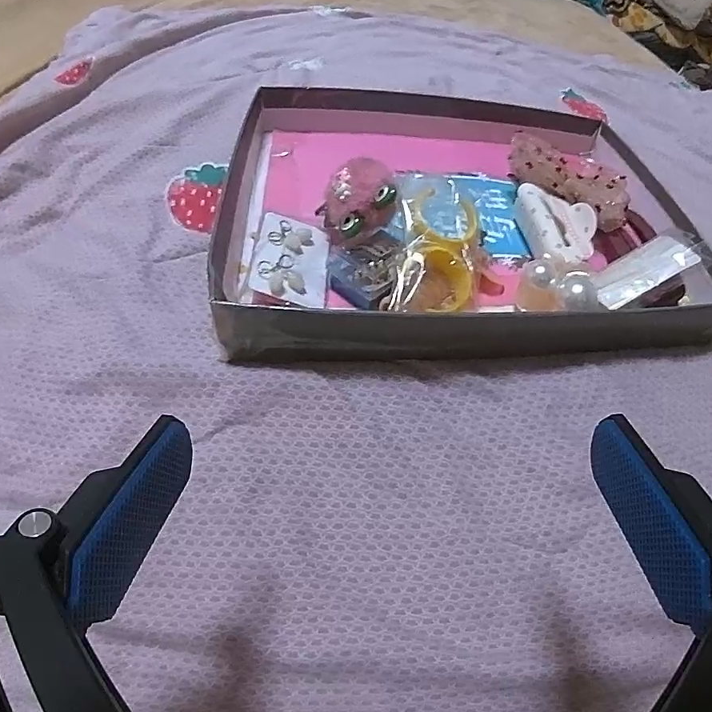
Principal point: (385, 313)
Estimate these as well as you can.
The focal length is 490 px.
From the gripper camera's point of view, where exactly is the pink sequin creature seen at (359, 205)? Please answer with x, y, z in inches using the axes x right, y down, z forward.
(-0.6, -1.6, 9.6)
